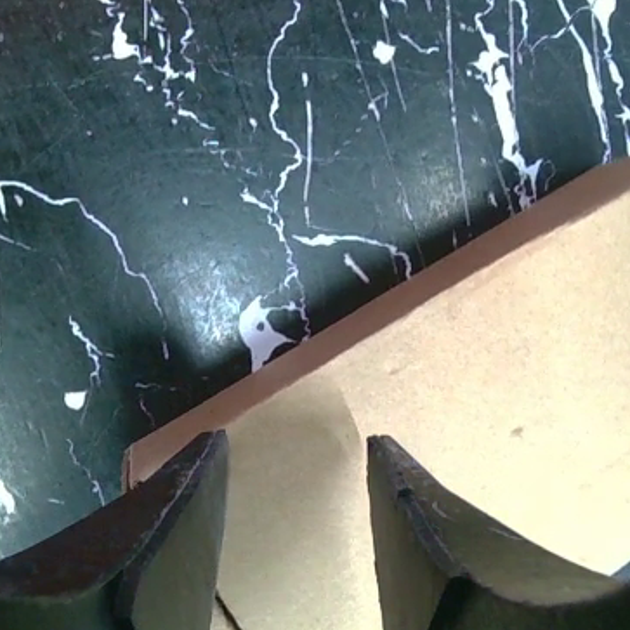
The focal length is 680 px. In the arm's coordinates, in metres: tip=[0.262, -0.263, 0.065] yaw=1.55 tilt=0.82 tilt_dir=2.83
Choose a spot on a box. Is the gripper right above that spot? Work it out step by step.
Box: at (599, 361)
Spot straight below the gripper: (285, 445)
Offset right in the image: about 0.084 m
Offset up in the image: about 0.018 m
Image right, in the arm's axes = (cos(yaw), sin(yaw)) = (cos(1.55), sin(1.55)) = (0.021, 1.000)
Image up, in the arm's axes = (-sin(yaw), cos(yaw)) = (-1.000, 0.021)
Move = offset right * image right + offset up * image up = 0.084 * (0.021, 1.000) + 0.018 * (-1.000, 0.021) = (-0.016, 0.084) m
Target = tip + move = (0.262, -0.263) + (-0.016, 0.084) = (0.246, -0.179) m
Distance to move = sqrt((-0.016)^2 + 0.084^2) = 0.086 m
Lined up (within 0.02 m)? 0.086 >= 0.02, so no
